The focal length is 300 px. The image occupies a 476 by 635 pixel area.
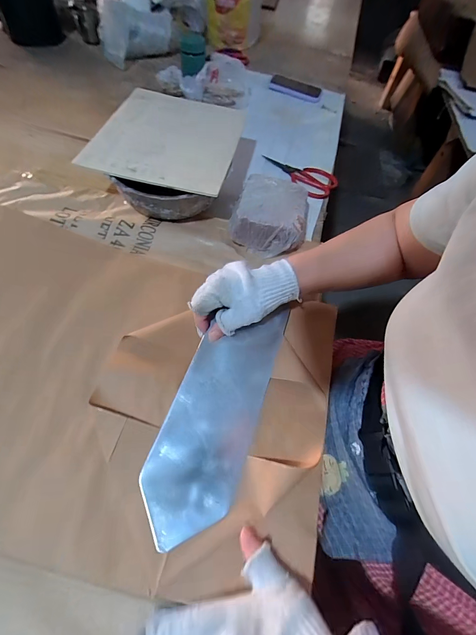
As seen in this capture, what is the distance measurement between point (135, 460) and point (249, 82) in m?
0.956

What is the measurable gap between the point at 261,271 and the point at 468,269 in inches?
8.27

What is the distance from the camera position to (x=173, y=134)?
21.23 inches

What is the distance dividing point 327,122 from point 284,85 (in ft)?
0.694

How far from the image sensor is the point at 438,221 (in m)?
0.303

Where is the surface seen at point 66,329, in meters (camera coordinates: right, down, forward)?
(-0.223, 0.016, 0.383)

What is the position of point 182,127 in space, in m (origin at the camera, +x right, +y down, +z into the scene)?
(-0.105, -0.358, 0.557)

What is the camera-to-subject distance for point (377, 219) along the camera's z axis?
0.403m

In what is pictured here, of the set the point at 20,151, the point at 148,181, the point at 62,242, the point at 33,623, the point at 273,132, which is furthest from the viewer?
the point at 273,132

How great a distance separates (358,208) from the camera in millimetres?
1837

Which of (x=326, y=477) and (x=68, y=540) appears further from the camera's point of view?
(x=326, y=477)

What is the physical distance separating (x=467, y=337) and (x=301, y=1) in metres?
1.710

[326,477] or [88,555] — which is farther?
[326,477]

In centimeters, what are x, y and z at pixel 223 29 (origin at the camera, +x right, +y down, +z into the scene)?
(-4.5, -89.9, 92.4)

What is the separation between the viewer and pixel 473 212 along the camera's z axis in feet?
0.778

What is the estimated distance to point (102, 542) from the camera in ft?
0.904

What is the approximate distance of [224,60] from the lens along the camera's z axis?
756mm

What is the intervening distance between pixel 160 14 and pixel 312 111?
0.640m

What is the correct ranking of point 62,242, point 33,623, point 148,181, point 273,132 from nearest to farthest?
1. point 33,623
2. point 62,242
3. point 148,181
4. point 273,132

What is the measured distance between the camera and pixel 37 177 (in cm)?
57.6

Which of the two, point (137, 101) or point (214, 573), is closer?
point (214, 573)

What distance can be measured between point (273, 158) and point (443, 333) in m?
0.599

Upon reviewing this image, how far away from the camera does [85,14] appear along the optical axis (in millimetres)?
961
